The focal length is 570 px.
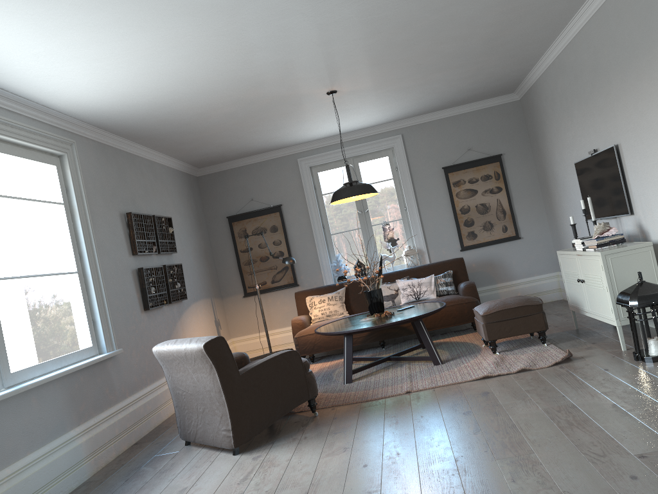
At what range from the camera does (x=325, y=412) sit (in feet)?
14.3

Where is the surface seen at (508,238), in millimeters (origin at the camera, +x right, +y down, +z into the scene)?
(2340, -65, 7425)

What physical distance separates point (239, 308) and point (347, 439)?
14.7 ft

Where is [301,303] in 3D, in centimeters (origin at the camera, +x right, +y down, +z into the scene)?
(-34, 75, 713)

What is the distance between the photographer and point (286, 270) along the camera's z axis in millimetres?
7750

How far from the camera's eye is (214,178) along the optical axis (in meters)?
7.90

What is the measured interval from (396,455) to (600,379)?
152cm

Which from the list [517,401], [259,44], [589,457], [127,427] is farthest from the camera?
[127,427]

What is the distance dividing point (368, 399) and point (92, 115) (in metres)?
3.26

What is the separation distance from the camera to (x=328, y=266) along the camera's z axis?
303 inches

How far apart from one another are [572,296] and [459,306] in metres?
1.29

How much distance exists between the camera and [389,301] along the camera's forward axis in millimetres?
6764

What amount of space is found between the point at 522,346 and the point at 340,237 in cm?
324

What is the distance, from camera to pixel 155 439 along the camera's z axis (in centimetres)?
465

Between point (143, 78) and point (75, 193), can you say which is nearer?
point (143, 78)

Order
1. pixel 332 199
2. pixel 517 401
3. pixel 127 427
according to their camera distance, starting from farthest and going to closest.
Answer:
1. pixel 332 199
2. pixel 127 427
3. pixel 517 401

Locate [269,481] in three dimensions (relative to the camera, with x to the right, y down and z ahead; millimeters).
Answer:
(-330, 1322, 3166)

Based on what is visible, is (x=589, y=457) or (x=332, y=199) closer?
(x=589, y=457)

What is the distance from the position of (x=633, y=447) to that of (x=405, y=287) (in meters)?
4.15

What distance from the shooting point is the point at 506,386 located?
13.2 ft

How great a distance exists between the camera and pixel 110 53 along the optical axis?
3688 mm

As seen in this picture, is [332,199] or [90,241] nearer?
[90,241]

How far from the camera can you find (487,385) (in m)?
4.13
